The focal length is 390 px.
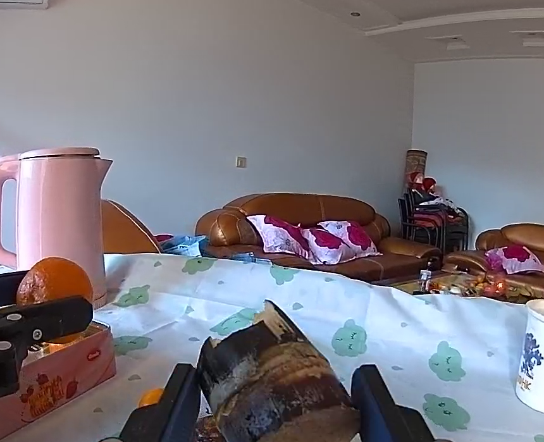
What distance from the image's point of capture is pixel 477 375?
363 millimetres

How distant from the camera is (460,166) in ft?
13.726

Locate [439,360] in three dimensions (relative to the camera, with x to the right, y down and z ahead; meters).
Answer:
(0.195, 0.156, 0.399)

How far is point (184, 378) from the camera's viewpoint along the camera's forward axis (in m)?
0.101

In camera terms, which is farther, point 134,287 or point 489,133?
point 489,133

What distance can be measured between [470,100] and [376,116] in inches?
47.97

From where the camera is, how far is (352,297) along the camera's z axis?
1.604ft

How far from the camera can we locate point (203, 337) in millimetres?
439

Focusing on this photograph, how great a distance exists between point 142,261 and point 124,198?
2199 millimetres

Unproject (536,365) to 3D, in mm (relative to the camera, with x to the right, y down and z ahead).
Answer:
(254, 128, 288)

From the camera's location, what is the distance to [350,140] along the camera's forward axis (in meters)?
4.010

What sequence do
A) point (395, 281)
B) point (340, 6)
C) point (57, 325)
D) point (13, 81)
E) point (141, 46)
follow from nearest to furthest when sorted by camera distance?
point (57, 325) → point (13, 81) → point (141, 46) → point (395, 281) → point (340, 6)

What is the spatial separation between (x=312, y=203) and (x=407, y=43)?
2429mm

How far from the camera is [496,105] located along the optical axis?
3.821 metres

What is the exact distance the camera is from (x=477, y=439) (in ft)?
0.801

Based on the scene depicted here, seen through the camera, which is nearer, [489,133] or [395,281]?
[395,281]

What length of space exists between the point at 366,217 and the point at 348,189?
428mm
